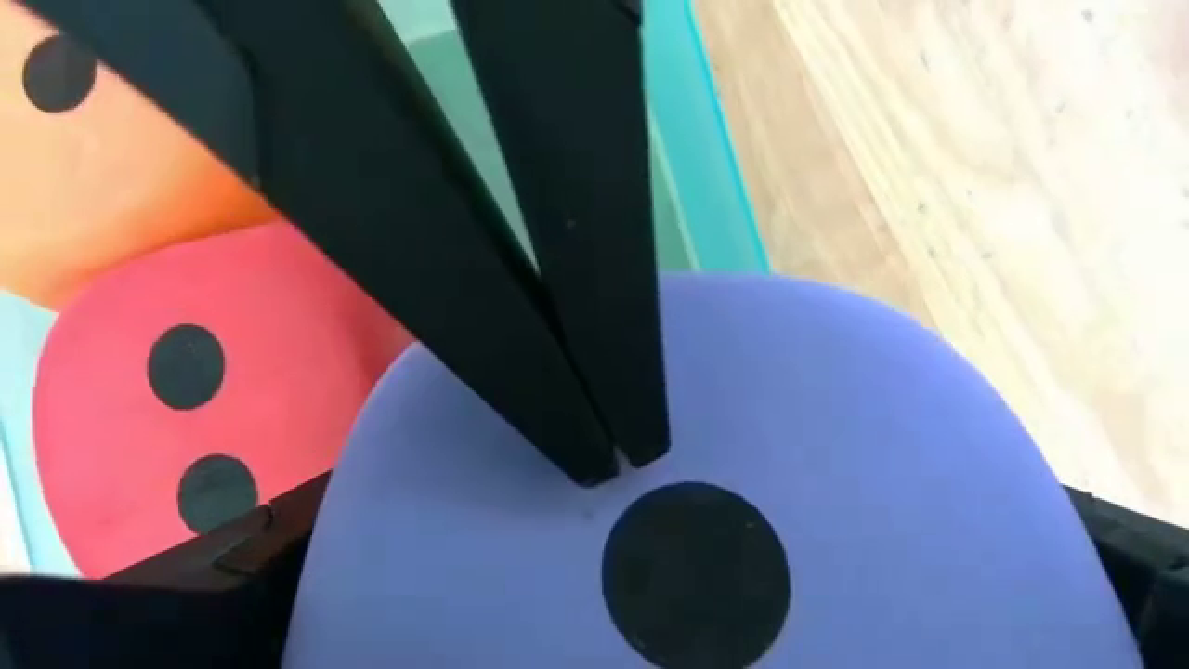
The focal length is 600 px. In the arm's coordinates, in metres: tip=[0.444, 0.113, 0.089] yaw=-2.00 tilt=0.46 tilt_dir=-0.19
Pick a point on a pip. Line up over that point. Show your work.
Pip: at (697, 567)
Spot straight below the gripper: (655, 445)
Offset right in the image ≈ 0.005 m
Offset up in the image ≈ -0.010 m
Image right, in the arm's axes = (cos(yaw), sin(yaw)) = (cos(-2.00), sin(-2.00)) = (-0.416, -0.909)
Image up, in the arm's axes = (-sin(yaw), cos(yaw)) = (0.909, -0.416)
Move = offset right * image right + offset up * image up = 0.005 * (-0.416, -0.909) + (-0.010) * (0.909, -0.416) = (-0.011, 0.000) m
Target = tip + move = (0.444, 0.113) + (-0.011, 0.000) = (0.433, 0.113) m
Length of the move = sqrt((-0.011)^2 + 0.000^2) = 0.011 m
Lined up to begin with (within 0.02 m)? 0.011 < 0.02, so yes
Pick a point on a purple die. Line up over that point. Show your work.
Purple die: at (742, 428)
Spot straight below the gripper: (655, 445)
Offset right in the image ≈ 0.010 m
Offset up in the image ≈ 0.006 m
Image right, in the arm's axes = (cos(yaw), sin(yaw)) = (cos(-2.00), sin(-2.00)) = (-0.416, -0.909)
Image up, in the arm's axes = (-sin(yaw), cos(yaw)) = (0.909, -0.416)
Move = offset right * image right + offset up * image up = 0.010 * (-0.416, -0.909) + 0.006 * (0.909, -0.416) = (0.001, -0.012) m
Target = tip + move = (0.444, 0.113) + (0.001, -0.012) = (0.445, 0.101) m
Length of the move = sqrt(0.001^2 + (-0.012)^2) = 0.012 m
Lined up to begin with (within 0.02 m)? 0.012 < 0.02, so yes
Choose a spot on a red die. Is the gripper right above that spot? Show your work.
Red die: at (177, 398)
Spot straight below the gripper: (655, 445)
Offset right in the image ≈ -0.103 m
Offset up in the image ≈ 0.010 m
Image right, in the arm's axes = (cos(yaw), sin(yaw)) = (cos(-2.00), sin(-2.00)) = (-0.416, -0.909)
Image up, in the arm's axes = (-sin(yaw), cos(yaw)) = (0.909, -0.416)
Move = offset right * image right + offset up * image up = -0.103 * (-0.416, -0.909) + 0.010 * (0.909, -0.416) = (0.052, 0.089) m
Target = tip + move = (0.444, 0.113) + (0.052, 0.089) = (0.496, 0.202) m
Length of the move = sqrt(0.052^2 + 0.089^2) = 0.103 m
Lined up (within 0.02 m)? 0.103 >= 0.02, so no
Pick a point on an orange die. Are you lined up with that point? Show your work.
Orange die: at (104, 177)
Spot straight below the gripper: (655, 445)
Offset right in the image ≈ -0.119 m
Offset up in the image ≈ 0.058 m
Image right, in the arm's axes = (cos(yaw), sin(yaw)) = (cos(-2.00), sin(-2.00)) = (-0.416, -0.909)
Image up, in the arm's axes = (-sin(yaw), cos(yaw)) = (0.909, -0.416)
Move = offset right * image right + offset up * image up = -0.119 * (-0.416, -0.909) + 0.058 * (0.909, -0.416) = (0.102, 0.084) m
Target = tip + move = (0.444, 0.113) + (0.102, 0.084) = (0.546, 0.197) m
Length of the move = sqrt(0.102^2 + 0.084^2) = 0.132 m
Lined up (within 0.02 m)? 0.132 >= 0.02, so no
